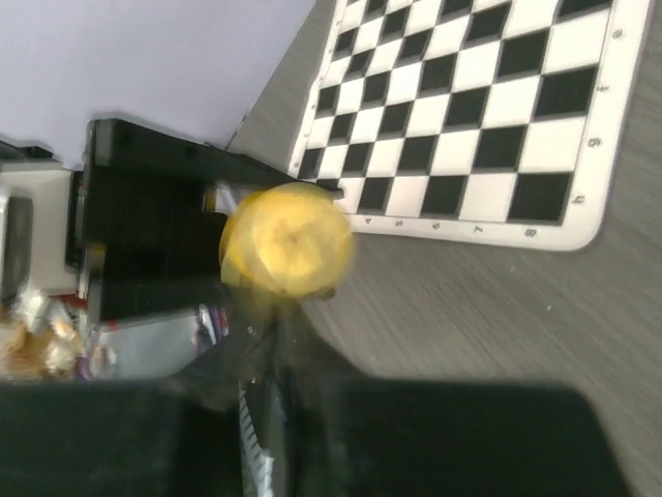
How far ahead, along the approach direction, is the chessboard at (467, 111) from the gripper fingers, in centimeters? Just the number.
23.0
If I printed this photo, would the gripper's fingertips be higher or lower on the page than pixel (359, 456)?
higher
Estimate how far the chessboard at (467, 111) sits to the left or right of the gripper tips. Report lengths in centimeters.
right by 15.1
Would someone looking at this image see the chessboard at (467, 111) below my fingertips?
no
